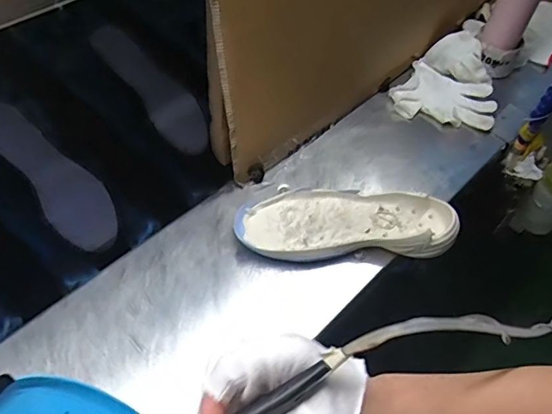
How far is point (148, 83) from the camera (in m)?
0.73
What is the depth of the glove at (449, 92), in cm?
83.1
